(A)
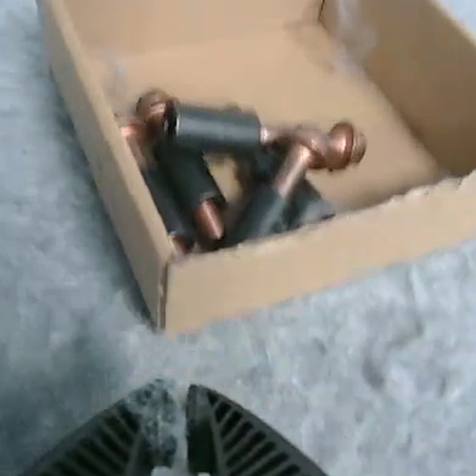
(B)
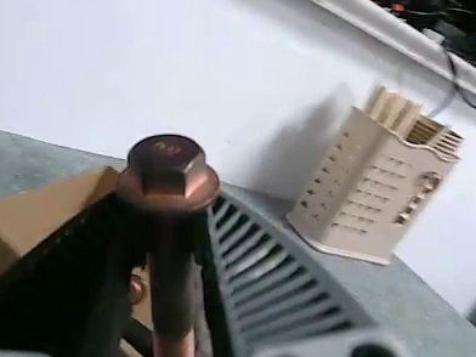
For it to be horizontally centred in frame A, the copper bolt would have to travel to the left.
